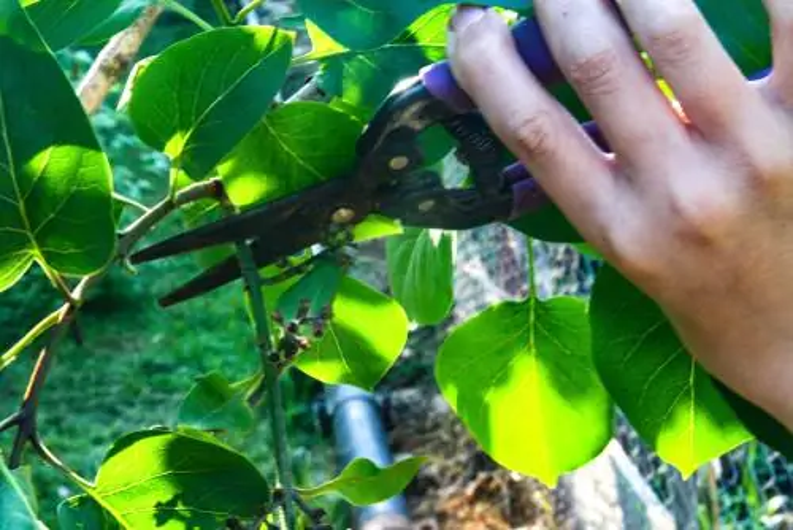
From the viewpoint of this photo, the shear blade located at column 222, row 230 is 56.1 centimeters away.
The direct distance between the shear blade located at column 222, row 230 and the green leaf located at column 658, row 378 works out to 15.6 centimeters.
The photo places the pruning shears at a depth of 54.4 centimeters.
